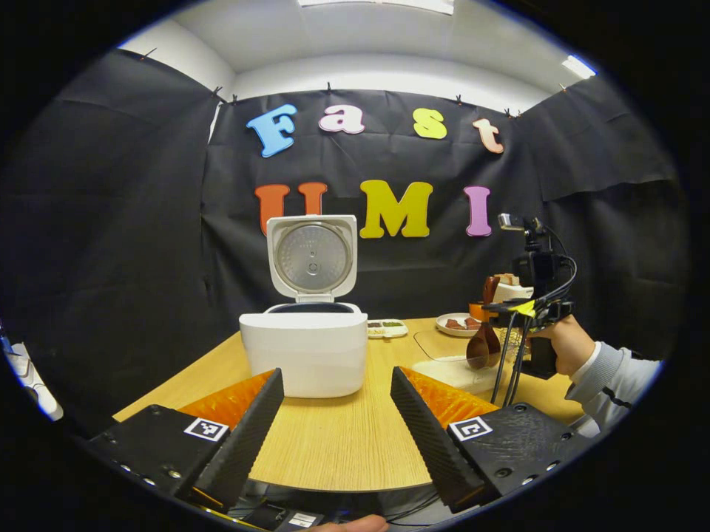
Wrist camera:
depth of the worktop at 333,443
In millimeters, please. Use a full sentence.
The depth of the worktop at 333,443 is 236 mm.
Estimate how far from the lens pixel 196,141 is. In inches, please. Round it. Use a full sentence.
The distance between the lens and pixel 196,141 is 29 in.
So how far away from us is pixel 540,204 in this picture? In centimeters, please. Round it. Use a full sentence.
The z-distance from the camera to pixel 540,204 is 92 cm.
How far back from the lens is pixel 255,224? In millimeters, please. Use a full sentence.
The camera sees pixel 255,224 at a depth of 917 mm.
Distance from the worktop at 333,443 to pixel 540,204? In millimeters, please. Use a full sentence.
Measured in 3D, the distance from pixel 540,204 to the worktop at 333,443 is 1387 mm.
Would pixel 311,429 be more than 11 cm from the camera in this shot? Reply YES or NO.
YES
